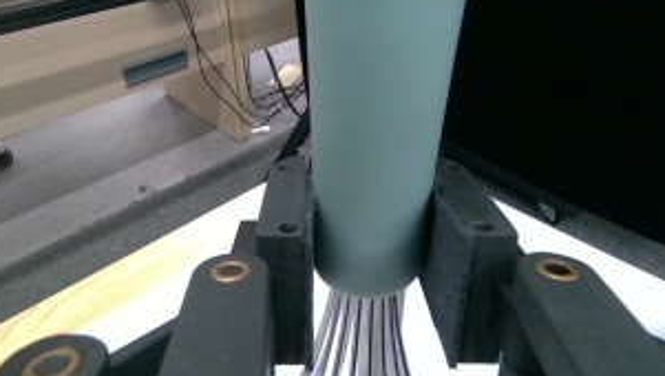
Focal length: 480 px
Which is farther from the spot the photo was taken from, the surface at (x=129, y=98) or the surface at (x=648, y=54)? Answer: the surface at (x=129, y=98)
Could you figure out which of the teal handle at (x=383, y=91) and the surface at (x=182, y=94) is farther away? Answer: the surface at (x=182, y=94)
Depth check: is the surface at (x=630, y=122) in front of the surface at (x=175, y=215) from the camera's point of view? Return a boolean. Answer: true
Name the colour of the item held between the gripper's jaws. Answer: It is a muted teal or grey-green.
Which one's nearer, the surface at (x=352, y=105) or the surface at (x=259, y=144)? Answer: the surface at (x=352, y=105)
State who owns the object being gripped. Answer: The photo doesn't show who owns it, so I can't tell.
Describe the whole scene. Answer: A black gripper holds a smooth teal cylinder with a bundle of thin metal wires coming out of its lower end, above a bright white surface with a wood-grain area at the left. Behind it are a grey floor, a beige piece of furniture and some loose black cables. A large dark area fills the upper right.
